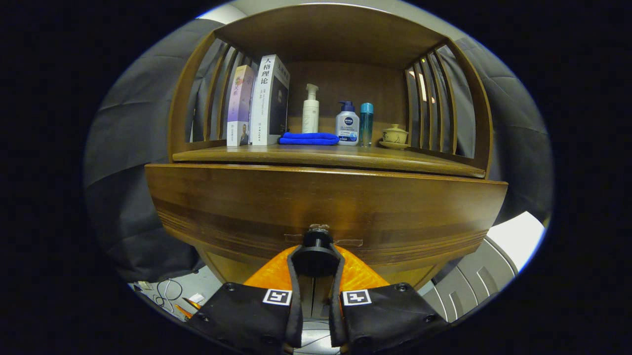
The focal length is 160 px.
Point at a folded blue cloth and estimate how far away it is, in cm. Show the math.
Pixel: (308, 138)
Edge pixels: (279, 138), (338, 138)
Size in the image = 338 − 279 = 59 px
True size ≈ 13.6 cm
Distance from the camera = focal length × true size ÷ size in the image = 160 × 13.6 ÷ 59 = 36.9 cm
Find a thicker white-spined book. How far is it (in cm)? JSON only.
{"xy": [269, 101], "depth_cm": 29.1}
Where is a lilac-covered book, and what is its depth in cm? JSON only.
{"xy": [239, 106], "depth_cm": 28.9}
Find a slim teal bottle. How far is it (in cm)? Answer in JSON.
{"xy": [366, 124], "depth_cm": 39.5}
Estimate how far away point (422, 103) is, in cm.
33.6
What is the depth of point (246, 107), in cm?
31.2
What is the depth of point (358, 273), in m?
0.09
